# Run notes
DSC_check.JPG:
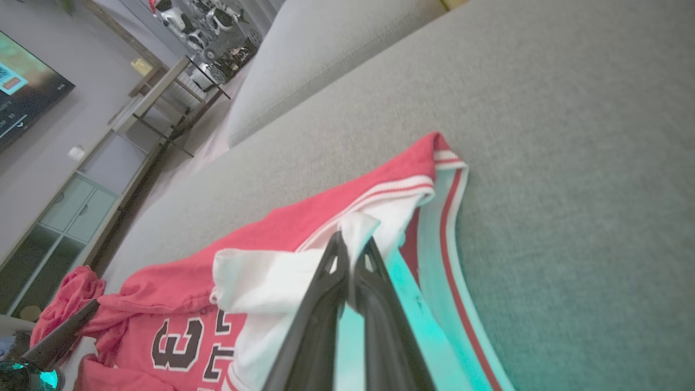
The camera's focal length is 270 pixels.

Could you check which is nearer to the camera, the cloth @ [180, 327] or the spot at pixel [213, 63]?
In this photo, of the cloth @ [180, 327] and the spot at pixel [213, 63], the one closer to the camera is the cloth @ [180, 327].

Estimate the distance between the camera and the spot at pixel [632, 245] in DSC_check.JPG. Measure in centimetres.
Along the camera's viewing axis, the spot at pixel [632, 245] in DSC_check.JPG is 10.2 cm out.

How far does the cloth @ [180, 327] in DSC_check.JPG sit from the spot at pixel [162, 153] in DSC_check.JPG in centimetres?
The segment joining the spot at pixel [162, 153] in DSC_check.JPG and the cloth @ [180, 327] in DSC_check.JPG has a length of 321.6 cm.

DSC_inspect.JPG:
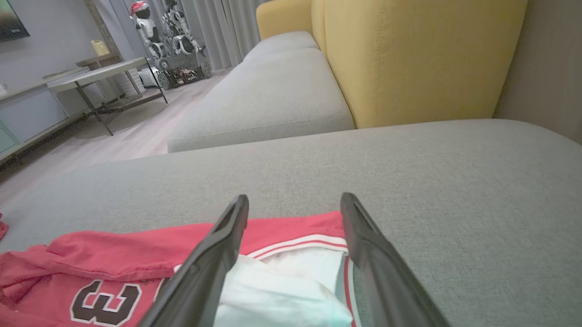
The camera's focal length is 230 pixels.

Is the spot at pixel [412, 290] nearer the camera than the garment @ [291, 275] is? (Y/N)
Y

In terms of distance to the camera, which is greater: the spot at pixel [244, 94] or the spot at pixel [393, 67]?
Between the spot at pixel [244, 94] and the spot at pixel [393, 67], the more distant from the lens is the spot at pixel [244, 94].

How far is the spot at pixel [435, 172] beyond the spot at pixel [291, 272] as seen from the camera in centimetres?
With the spot at pixel [291, 272] set to zero depth, the spot at pixel [435, 172] sits at 10.9 cm.

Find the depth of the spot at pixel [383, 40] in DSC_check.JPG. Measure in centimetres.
The depth of the spot at pixel [383, 40] in DSC_check.JPG is 47.4 cm.

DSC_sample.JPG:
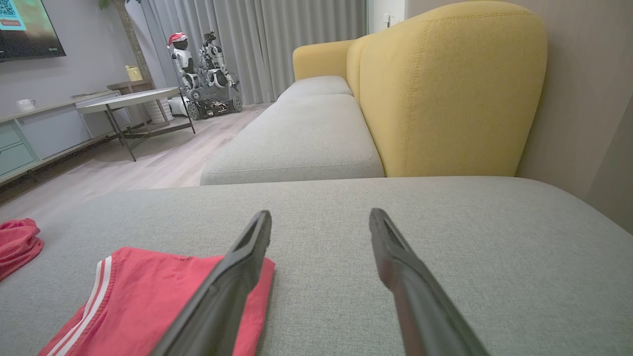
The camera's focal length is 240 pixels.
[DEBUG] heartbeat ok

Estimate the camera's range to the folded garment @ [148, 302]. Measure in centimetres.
The folded garment @ [148, 302] is at a depth of 25.0 cm.

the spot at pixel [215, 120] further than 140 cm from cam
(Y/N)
Y

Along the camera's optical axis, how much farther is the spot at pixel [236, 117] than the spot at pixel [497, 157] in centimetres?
Taking the spot at pixel [497, 157] as the reference, the spot at pixel [236, 117] is farther away by 247.2 cm.

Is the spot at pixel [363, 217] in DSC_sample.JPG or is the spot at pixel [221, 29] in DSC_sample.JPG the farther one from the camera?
When the spot at pixel [363, 217] in DSC_sample.JPG and the spot at pixel [221, 29] in DSC_sample.JPG are compared by camera distance, the farther is the spot at pixel [221, 29] in DSC_sample.JPG.

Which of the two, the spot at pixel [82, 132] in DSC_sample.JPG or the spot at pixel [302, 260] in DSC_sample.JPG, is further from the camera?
Of the pair the spot at pixel [82, 132] in DSC_sample.JPG and the spot at pixel [302, 260] in DSC_sample.JPG, the one farther out is the spot at pixel [82, 132] in DSC_sample.JPG.

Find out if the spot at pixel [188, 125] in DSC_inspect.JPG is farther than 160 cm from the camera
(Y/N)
N

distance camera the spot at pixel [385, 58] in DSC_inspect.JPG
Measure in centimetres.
From where the picture was taken, the spot at pixel [385, 58] in DSC_inspect.JPG is about 49.2 cm away.

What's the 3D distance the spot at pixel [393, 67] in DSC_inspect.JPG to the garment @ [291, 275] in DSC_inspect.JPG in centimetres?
The spot at pixel [393, 67] in DSC_inspect.JPG and the garment @ [291, 275] in DSC_inspect.JPG are 48.3 cm apart.

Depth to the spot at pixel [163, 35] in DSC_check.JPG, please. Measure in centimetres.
The camera sees the spot at pixel [163, 35] in DSC_check.JPG at a depth of 315.4 cm.

